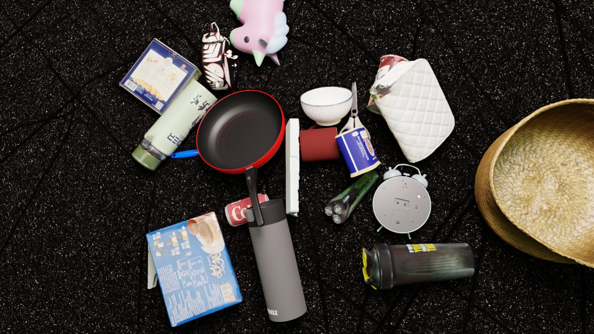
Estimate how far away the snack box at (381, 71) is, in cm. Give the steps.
Edges: (397, 55), (368, 110)
Actual size parallel to the image plane ≈ 14.1 cm
Size in pixels = √((397 − 368)² + (110 − 55)²) = 62 px
Focal length ≈ 430 px
Depth = focal length × actual size ÷ size in pixels = 430 × 14.1 ÷ 62 = 97.8 cm
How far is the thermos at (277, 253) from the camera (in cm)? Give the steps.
Edges: (263, 202), (289, 320)
Actual size parallel to the image plane ≈ 25.5 cm
Size in pixels = √((289 − 263)² + (320 − 202)²) = 121 px
Depth = focal length × actual size ÷ size in pixels = 430 × 25.5 ÷ 121 = 90.6 cm
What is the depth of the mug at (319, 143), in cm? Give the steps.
Edges: (299, 144), (337, 144)
Actual size parallel to the image plane ≈ 8.6 cm
Size in pixels = 337 − 299 = 38 px
Depth = focal length × actual size ÷ size in pixels = 430 × 8.6 ÷ 38 = 97.3 cm
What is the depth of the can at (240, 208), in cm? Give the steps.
Edges: (225, 215), (268, 200)
Actual size parallel to the image plane ≈ 10.4 cm
Size in pixels = √((268 − 225)² + (215 − 200)²) = 46 px
Depth = focal length × actual size ÷ size in pixels = 430 × 10.4 ÷ 46 = 97.2 cm
